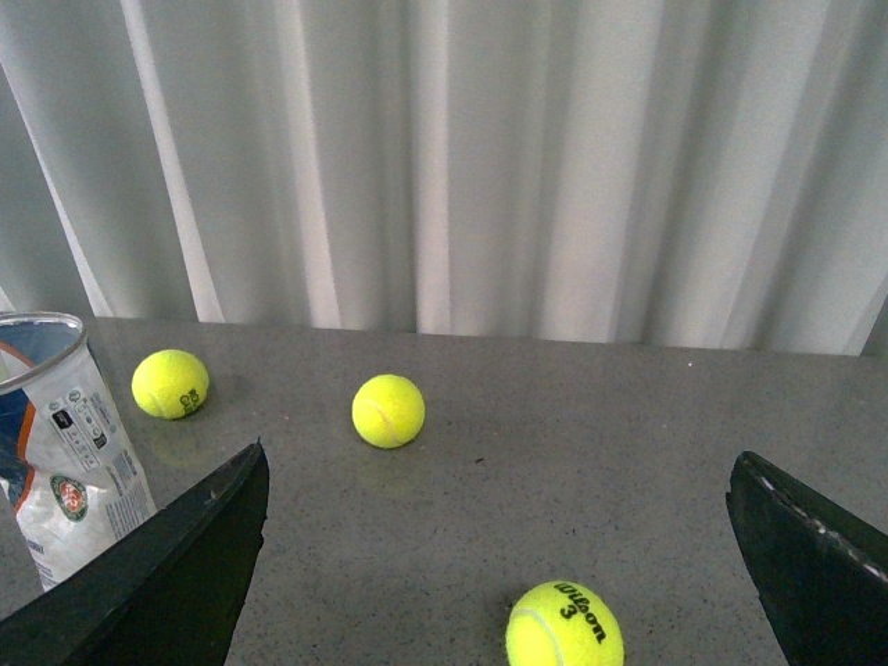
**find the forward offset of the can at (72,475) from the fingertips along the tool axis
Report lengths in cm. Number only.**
11.1

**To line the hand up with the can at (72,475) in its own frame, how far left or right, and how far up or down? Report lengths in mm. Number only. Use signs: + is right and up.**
-180, -111

